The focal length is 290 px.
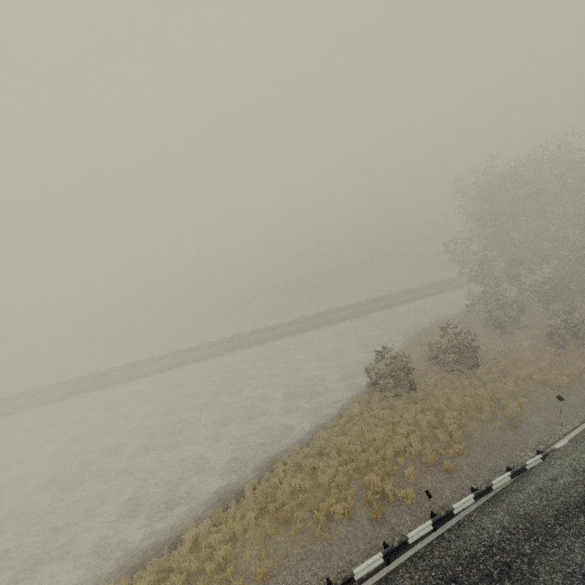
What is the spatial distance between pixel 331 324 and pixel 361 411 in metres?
22.4

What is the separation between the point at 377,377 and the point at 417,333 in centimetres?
1366

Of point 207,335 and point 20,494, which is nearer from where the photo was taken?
point 20,494

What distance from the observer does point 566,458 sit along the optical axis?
11.6 meters

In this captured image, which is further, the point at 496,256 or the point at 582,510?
the point at 496,256

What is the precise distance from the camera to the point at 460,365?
68.3 feet

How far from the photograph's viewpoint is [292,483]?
42.3 feet

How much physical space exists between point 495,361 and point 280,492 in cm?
1768

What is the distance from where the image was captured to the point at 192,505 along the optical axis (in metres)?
13.4

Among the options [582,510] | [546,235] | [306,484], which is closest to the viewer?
[582,510]

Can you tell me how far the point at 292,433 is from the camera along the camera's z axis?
1741 cm

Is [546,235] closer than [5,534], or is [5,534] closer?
[5,534]

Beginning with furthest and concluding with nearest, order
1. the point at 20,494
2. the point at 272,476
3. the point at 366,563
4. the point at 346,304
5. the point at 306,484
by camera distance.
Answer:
the point at 346,304
the point at 20,494
the point at 272,476
the point at 306,484
the point at 366,563

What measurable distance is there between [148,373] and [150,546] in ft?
76.1

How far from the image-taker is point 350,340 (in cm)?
3253

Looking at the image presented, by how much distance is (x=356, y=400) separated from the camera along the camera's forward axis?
19.0 metres

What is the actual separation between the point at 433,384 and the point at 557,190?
20191 millimetres
